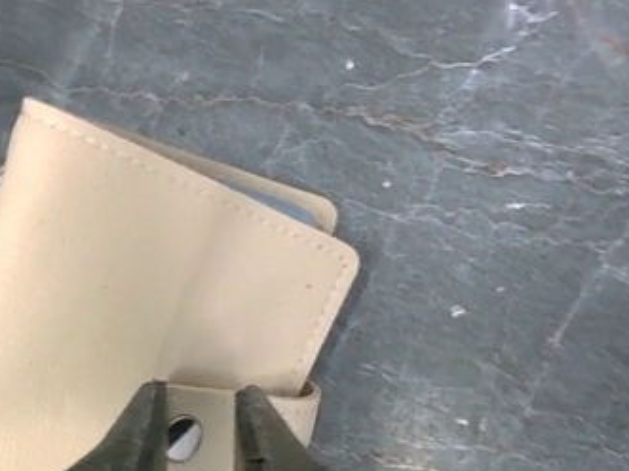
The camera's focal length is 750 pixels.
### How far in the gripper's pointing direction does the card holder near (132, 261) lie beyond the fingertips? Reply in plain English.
Approximately 1.9 centimetres.

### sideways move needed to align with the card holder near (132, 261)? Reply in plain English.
1.3 centimetres left, approximately.

